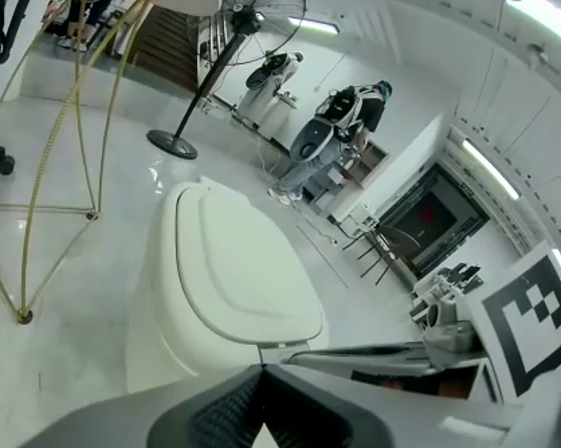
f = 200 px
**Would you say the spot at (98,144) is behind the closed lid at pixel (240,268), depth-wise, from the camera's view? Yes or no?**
yes

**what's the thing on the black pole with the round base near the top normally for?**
It looks like a standing fan, which is used to blow air around and cool a room.

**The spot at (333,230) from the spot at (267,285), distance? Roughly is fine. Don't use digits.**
two thousand seven hundred eleven millimetres

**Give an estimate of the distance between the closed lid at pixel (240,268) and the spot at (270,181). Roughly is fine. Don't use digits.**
two thousand three hundred ninety-five millimetres

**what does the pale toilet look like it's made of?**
It looks like smooth, glossy plastic or ceramic.

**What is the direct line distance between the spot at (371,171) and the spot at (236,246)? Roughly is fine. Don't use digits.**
two thousand nine hundred ninety-six millimetres

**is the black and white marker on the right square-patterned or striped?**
Square-patterned

